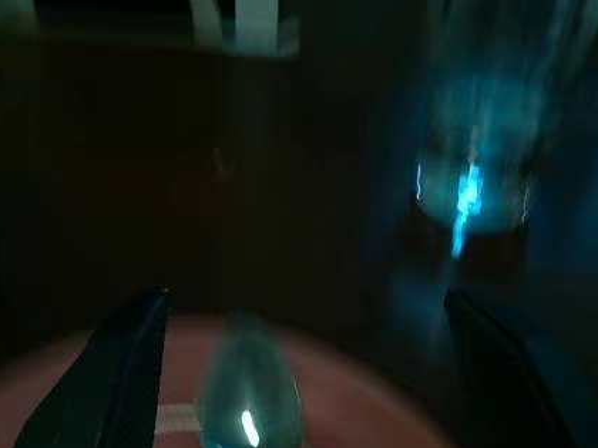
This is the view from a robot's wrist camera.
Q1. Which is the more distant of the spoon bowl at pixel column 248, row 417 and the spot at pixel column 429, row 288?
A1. The spot at pixel column 429, row 288

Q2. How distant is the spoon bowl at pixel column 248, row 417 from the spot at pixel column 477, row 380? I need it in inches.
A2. 4.5 inches

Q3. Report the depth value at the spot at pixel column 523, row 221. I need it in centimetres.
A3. 36.3 centimetres

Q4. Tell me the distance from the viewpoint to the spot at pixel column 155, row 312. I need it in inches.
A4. 3.6 inches

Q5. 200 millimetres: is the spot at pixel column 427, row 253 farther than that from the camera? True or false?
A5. True

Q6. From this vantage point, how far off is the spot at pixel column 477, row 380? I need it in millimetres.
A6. 95 millimetres

